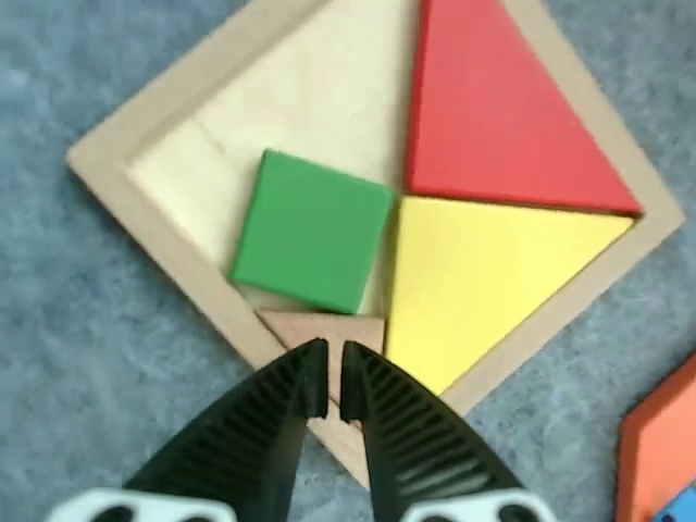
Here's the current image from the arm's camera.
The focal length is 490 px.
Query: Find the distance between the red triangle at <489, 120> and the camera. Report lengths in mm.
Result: About 135mm.
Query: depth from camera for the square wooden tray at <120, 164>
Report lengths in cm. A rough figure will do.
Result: That's 12cm.
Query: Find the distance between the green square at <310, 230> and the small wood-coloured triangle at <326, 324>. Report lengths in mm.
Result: ~28mm
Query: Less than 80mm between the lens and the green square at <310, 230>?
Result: no
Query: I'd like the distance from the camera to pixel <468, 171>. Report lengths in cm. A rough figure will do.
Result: Close to 14cm.
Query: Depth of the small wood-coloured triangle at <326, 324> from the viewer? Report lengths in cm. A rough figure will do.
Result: It's about 14cm away.
